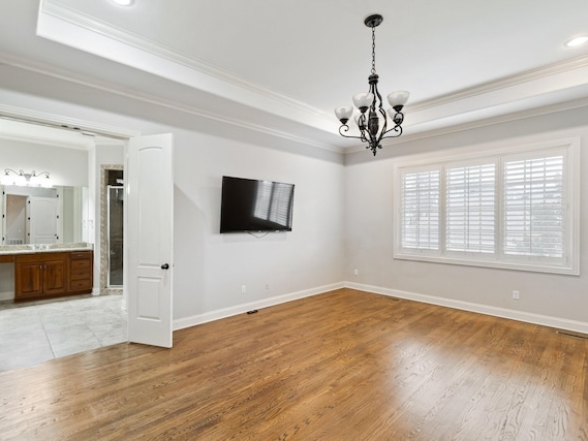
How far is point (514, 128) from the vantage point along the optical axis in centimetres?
465

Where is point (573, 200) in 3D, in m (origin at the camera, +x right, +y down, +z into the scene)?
(3.65, -0.26, 4.18)

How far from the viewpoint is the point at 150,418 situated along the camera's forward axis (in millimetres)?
2218

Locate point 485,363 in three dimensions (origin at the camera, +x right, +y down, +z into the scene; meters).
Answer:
(1.95, 1.46, 3.22)

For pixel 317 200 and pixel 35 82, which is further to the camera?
pixel 317 200

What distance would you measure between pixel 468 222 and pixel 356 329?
2.61m

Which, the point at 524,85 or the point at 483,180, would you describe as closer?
the point at 524,85

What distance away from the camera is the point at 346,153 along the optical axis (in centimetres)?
667

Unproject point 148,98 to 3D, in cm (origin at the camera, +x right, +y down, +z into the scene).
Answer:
(-182, -152, 379)

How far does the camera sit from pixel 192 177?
167 inches

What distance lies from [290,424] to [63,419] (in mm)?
1642

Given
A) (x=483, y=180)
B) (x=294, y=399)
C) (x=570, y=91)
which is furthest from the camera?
(x=483, y=180)

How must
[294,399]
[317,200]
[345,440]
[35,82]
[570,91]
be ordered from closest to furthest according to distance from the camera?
[345,440] < [294,399] < [35,82] < [570,91] < [317,200]

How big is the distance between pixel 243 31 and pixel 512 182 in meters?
4.23

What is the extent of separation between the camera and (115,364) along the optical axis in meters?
3.07

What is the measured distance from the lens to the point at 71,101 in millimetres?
3258

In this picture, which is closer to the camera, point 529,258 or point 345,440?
point 345,440

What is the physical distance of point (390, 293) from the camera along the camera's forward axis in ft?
19.5

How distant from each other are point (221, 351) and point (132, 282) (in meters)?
1.37

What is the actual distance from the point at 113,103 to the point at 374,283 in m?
5.26

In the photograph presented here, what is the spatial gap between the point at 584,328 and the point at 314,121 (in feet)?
15.3

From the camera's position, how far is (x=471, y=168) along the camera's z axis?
503 centimetres

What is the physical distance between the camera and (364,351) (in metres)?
3.45
